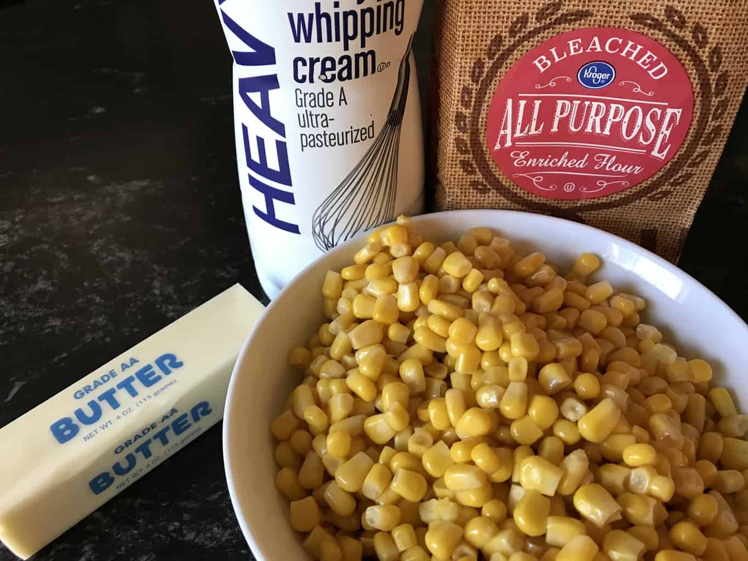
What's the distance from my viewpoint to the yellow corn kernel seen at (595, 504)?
23.4 cm.

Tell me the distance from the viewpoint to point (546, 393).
25.4 cm.

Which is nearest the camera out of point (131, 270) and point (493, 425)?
Point (493, 425).

